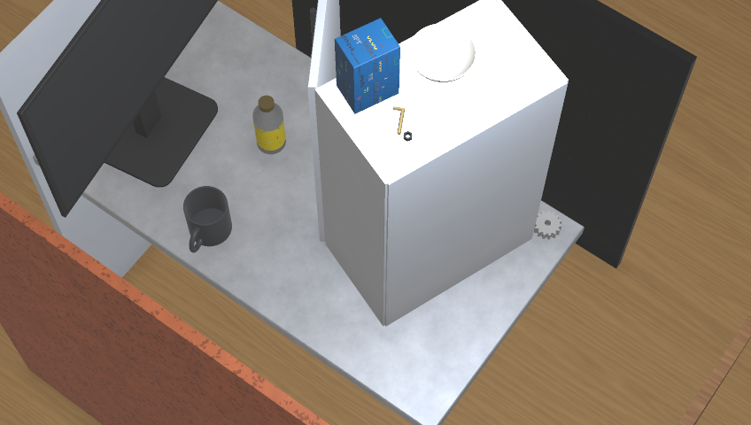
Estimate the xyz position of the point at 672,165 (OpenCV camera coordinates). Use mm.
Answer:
(756, -120, 3510)

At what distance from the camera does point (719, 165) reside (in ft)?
11.516

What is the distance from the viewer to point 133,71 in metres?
2.486

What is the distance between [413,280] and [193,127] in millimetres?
587

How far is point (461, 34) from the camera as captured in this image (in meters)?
2.136

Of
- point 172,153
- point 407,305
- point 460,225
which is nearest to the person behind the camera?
point 460,225

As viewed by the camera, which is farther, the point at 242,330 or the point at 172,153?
the point at 242,330

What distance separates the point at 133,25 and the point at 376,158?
0.596m

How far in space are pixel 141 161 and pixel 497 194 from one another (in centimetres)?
74.8

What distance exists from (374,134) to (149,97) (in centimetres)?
67.6

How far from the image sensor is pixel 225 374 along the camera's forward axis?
2073mm

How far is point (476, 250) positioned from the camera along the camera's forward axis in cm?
248.2

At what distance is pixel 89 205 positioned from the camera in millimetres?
3011

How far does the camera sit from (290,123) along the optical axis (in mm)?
2726

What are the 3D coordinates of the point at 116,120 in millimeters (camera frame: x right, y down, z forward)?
(-471, -167, 2510)

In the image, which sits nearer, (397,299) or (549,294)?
(397,299)

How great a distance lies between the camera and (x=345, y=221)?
2.374 m
